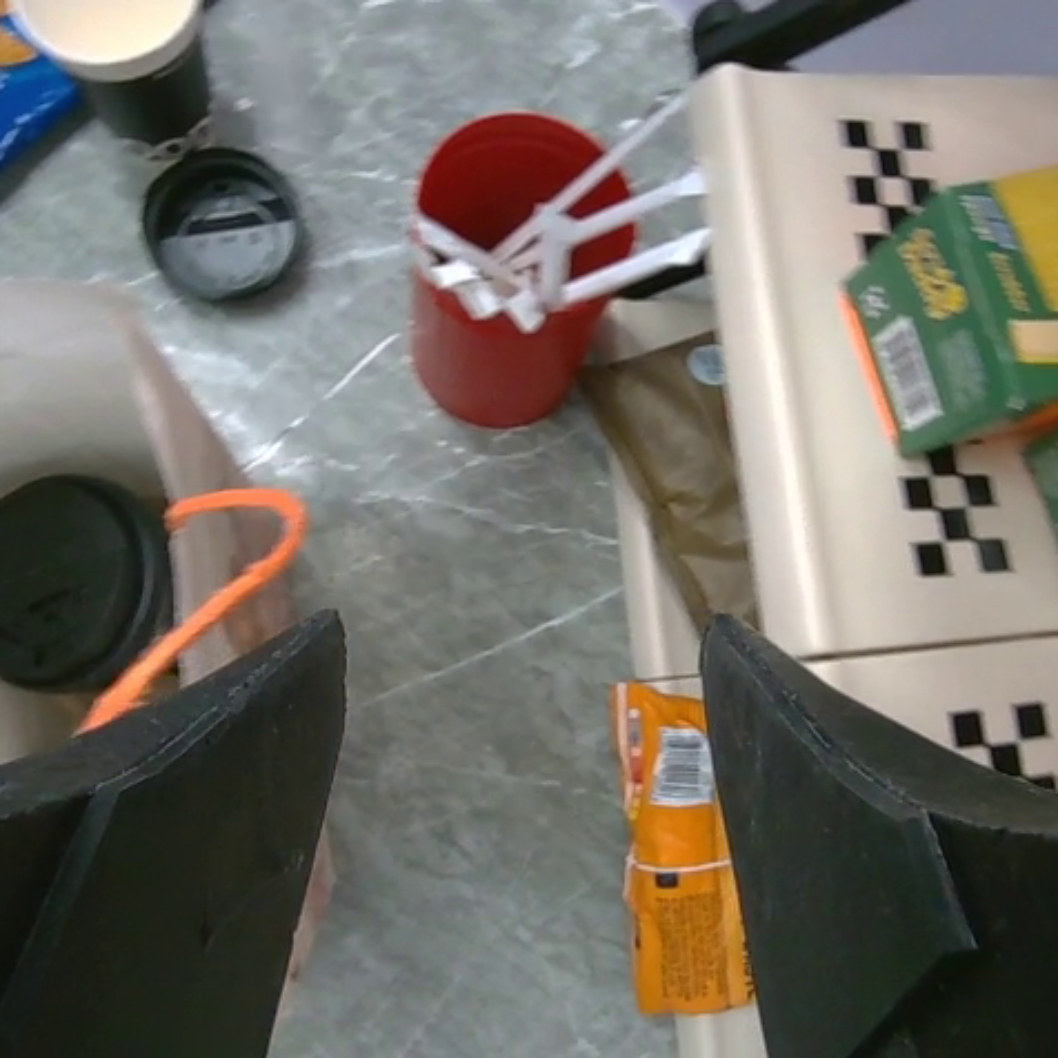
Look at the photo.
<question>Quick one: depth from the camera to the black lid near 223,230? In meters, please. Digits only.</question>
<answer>0.524</answer>
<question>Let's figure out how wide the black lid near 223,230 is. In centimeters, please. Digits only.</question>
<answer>9.0</answer>
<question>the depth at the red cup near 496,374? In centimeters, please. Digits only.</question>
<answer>45.1</answer>
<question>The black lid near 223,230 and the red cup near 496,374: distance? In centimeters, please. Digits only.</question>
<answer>21.0</answer>
